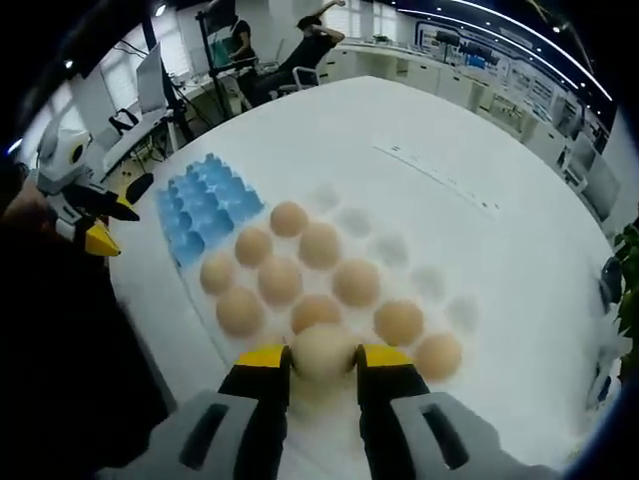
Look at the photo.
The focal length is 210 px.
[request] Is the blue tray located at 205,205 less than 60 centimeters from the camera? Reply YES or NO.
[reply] YES
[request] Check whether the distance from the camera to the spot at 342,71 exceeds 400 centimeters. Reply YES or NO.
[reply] NO
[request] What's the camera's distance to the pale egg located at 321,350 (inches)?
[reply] Approx. 3.9 inches
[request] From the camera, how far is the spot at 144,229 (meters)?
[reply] Approx. 0.304 meters
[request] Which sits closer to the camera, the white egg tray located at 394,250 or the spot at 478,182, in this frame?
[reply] The white egg tray located at 394,250
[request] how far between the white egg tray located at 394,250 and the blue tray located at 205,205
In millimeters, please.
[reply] Approx. 269 millimeters
